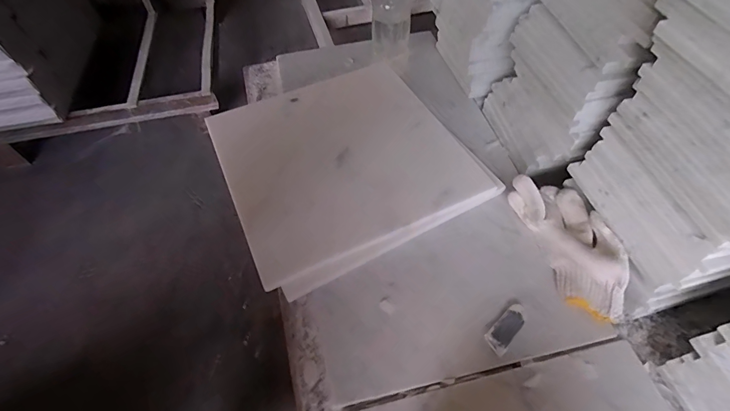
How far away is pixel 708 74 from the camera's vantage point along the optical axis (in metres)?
0.26

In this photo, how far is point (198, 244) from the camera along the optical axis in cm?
158.2

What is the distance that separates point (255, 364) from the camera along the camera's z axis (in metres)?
1.23

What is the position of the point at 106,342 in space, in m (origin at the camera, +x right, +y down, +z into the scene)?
(-0.806, 0.427, 1.182)

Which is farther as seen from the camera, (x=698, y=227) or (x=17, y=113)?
(x=17, y=113)

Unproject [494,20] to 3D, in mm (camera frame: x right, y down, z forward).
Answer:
(171, -243, 500)

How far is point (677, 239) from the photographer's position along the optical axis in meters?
0.33

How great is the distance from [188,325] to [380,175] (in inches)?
40.09

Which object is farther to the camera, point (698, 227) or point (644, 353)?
point (644, 353)

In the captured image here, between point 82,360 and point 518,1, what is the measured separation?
4.756ft

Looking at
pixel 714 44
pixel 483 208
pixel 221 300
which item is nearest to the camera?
pixel 714 44

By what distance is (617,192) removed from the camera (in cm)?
38.3

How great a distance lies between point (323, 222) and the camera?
17.82 inches

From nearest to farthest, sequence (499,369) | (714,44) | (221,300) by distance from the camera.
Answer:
(714,44) < (499,369) < (221,300)

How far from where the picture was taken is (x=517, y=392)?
0.37 m

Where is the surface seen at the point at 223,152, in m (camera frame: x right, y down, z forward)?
(-0.190, -0.071, 0.506)

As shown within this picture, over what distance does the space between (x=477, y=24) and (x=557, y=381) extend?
451mm

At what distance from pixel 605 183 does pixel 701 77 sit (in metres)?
0.15

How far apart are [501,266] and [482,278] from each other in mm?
29

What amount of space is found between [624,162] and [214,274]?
151.7 centimetres

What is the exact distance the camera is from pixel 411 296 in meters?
0.43

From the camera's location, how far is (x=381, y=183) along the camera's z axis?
488 mm
